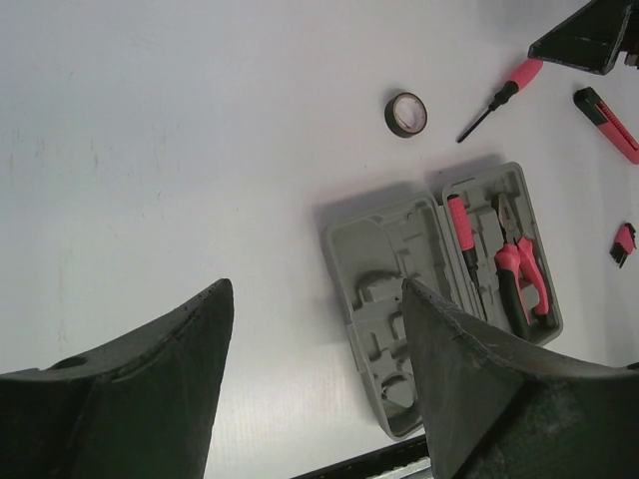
sideways move needed to align with the screwdriver located at [529, 69]?
Answer:
Right 24.3 cm.
How far are you from the red-handled pliers located at [515, 258]? Measure from the fingertips.
Answer:
~32.6 cm.
If the gripper moves 6.9 cm in the direction it points, is it still short of the case located at [402, 239], or not? Yes or no?
Answer:
Yes.
